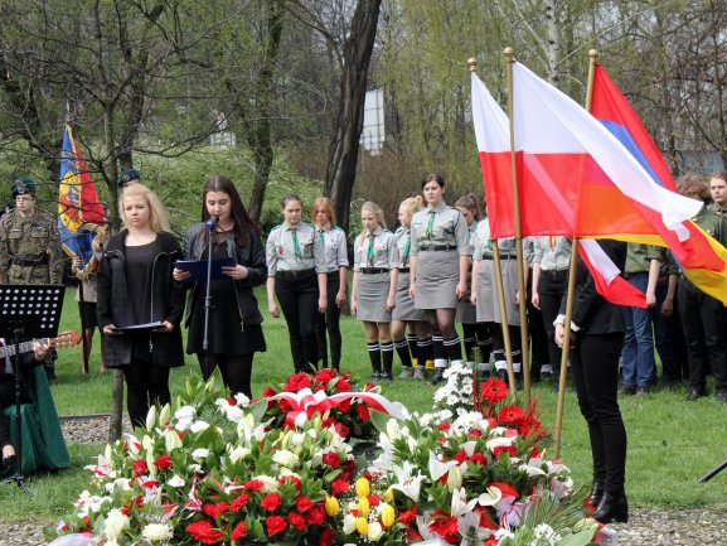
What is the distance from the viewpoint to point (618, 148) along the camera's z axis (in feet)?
20.8

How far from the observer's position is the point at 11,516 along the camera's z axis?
25.6 feet

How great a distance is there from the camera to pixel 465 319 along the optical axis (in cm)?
1364

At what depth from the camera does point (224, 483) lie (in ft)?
12.7

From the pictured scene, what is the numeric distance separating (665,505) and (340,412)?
379cm

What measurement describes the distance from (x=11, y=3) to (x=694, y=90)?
1815cm

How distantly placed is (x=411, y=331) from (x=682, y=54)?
14.2 metres

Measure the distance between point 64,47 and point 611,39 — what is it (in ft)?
58.0

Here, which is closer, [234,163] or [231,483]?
[231,483]

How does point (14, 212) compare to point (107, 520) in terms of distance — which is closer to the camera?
point (107, 520)

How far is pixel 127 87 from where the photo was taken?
10084 millimetres

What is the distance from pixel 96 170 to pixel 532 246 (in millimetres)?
5140

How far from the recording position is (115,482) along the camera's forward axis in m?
4.06

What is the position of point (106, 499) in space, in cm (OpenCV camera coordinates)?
(-84, 74, 396)

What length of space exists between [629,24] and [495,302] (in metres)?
16.4

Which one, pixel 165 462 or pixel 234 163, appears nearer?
pixel 165 462

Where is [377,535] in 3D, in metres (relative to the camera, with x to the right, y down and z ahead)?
(0.04, 0.81, 3.75)

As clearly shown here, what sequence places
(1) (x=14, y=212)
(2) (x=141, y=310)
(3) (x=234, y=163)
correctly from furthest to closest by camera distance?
(3) (x=234, y=163) → (1) (x=14, y=212) → (2) (x=141, y=310)

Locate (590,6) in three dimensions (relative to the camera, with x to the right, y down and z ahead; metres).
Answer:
(4.92, -5.76, 26.28)

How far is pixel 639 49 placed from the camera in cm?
2792

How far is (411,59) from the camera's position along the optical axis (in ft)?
117

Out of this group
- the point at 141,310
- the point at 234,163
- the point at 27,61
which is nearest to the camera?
the point at 141,310

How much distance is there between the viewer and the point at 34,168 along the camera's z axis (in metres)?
13.2
